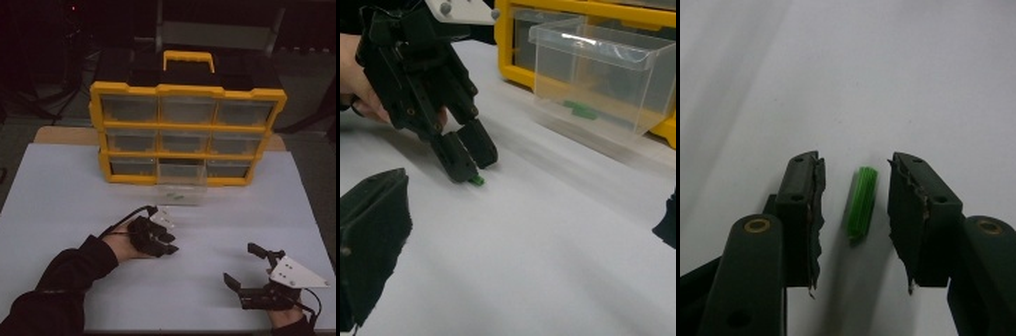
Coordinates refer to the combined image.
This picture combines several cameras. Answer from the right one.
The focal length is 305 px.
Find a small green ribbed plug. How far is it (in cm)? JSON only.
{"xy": [861, 203], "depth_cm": 10.9}
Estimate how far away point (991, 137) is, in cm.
12.8
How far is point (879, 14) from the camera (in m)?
0.147
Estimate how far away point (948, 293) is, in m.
0.074
